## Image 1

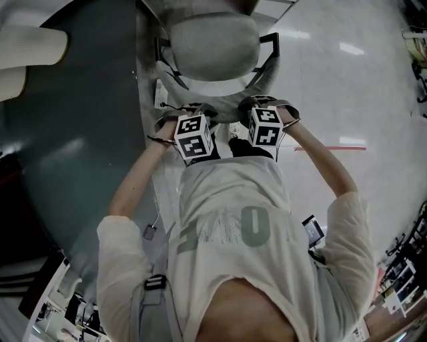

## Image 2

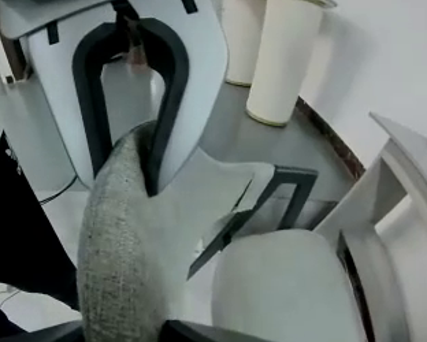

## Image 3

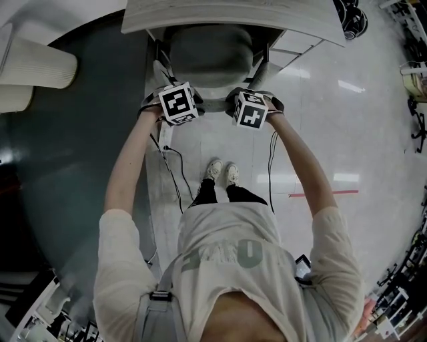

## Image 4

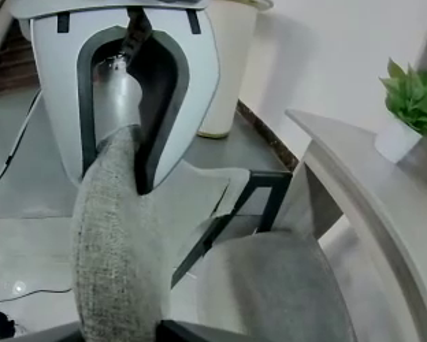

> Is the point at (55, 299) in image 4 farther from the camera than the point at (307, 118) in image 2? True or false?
False.
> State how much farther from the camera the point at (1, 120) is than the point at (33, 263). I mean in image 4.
46.2cm.
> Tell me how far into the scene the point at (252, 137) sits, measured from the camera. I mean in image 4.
140.5cm.
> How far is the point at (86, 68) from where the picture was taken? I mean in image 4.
8.9cm.
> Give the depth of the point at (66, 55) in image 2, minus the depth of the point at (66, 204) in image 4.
-65.2cm.
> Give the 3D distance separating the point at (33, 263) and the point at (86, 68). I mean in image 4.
109.4cm.
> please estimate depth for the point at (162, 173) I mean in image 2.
10.6cm.
